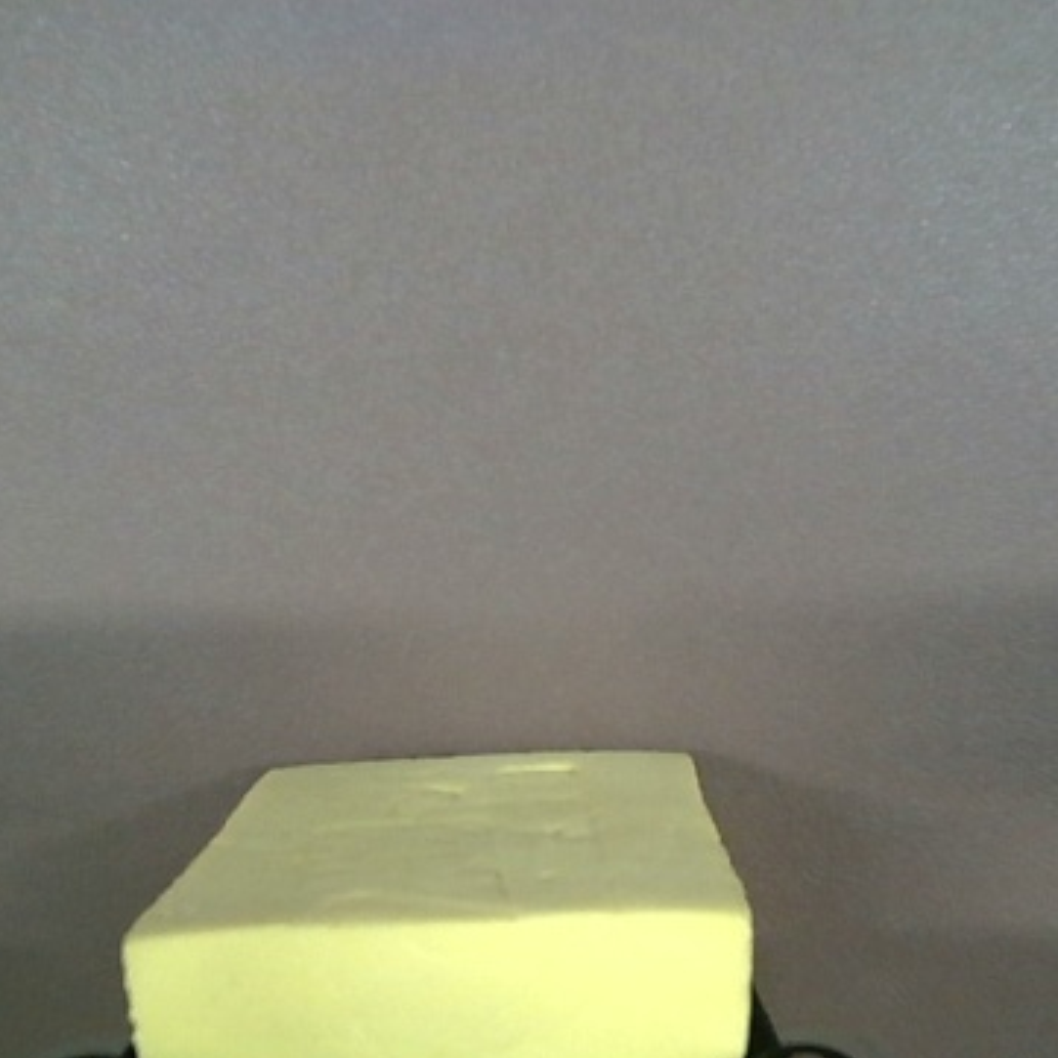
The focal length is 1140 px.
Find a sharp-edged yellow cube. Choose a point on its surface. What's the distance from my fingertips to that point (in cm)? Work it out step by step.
Where the fingertips would meet: at (474, 954), depth ≈ 16.4 cm
Sharp-edged yellow cube: at (441, 992), depth ≈ 10.9 cm
Forward = object depth − fingertip depth = 10.9 − 16.4 = -5.5 cm
Right of the fingertips ≈ 0.0 cm
Down from the fingertips ≈ -1.6 cm
Distance = √(forward² + right² + down²) = √((-5.5)² + 0.0² + (-1.6)²) = 5.7 cm
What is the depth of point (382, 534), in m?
0.172
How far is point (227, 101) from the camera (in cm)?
16.7
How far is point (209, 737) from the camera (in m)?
0.176
